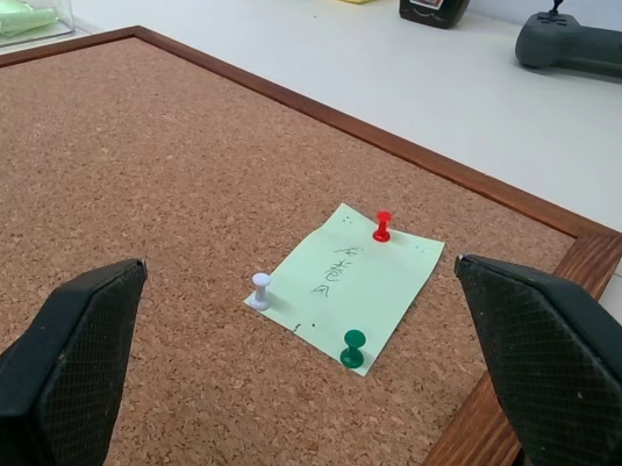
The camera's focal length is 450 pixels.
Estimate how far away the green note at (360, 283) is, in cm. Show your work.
True size ≈ 5.0 cm
Edges: (299, 245), (404, 311)
Apparent size = √((404 − 299)² + (311 − 245)²) = 124 px
Depth = focal length × true size ÷ apparent size = 450 × 5.0 ÷ 124 = 18.1 cm
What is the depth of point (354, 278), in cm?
18.0
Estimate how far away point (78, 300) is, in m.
0.072
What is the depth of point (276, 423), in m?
0.134
